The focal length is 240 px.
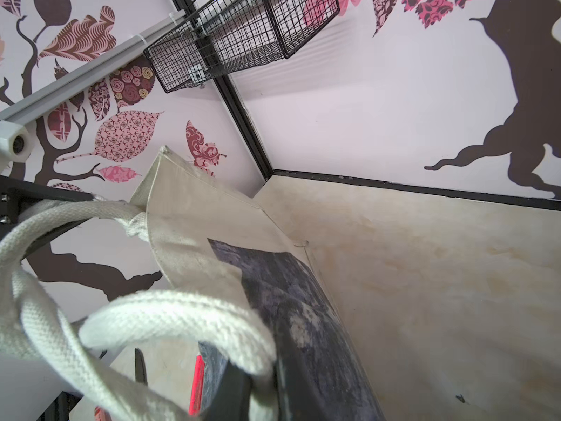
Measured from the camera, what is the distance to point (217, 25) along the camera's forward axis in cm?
50.1

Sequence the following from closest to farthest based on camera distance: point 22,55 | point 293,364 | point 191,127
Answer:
point 293,364, point 22,55, point 191,127

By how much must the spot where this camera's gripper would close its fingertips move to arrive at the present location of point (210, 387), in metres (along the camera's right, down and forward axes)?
(-0.038, 0.061, 0.060)

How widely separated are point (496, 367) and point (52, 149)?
73.7cm

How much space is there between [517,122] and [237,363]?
1.648 ft

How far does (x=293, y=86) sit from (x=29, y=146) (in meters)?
0.48

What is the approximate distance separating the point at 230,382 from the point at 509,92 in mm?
490

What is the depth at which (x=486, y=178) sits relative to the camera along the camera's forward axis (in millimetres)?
441

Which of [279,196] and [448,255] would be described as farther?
[279,196]

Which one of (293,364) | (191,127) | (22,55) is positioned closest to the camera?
(293,364)

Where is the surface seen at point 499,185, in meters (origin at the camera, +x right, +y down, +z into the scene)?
(0.374, -0.041, 0.436)

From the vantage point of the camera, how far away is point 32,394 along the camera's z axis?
46.3cm

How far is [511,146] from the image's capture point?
0.40 m

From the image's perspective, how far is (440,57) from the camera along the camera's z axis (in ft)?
1.21

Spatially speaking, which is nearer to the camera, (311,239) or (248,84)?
(311,239)

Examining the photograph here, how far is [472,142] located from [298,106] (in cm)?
34.4

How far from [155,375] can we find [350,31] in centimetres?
68.0

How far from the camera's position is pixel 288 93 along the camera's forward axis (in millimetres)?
563

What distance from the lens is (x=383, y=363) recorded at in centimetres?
32.7

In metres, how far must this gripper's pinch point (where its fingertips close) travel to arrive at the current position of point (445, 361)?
0.32

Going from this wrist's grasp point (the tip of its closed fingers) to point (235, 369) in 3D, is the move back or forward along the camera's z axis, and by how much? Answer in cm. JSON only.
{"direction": "back", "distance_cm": 2.6}

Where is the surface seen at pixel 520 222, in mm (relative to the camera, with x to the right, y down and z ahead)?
(356, 15, 383)

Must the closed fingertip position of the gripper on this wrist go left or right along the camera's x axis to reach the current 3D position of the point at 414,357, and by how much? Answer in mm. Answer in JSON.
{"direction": "right", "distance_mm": 176}

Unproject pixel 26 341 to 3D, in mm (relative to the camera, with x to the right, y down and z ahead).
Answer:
(-134, 64, 117)

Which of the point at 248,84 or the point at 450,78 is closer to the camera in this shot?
the point at 450,78

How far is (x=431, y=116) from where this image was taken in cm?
43.2

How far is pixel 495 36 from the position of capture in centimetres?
32.5
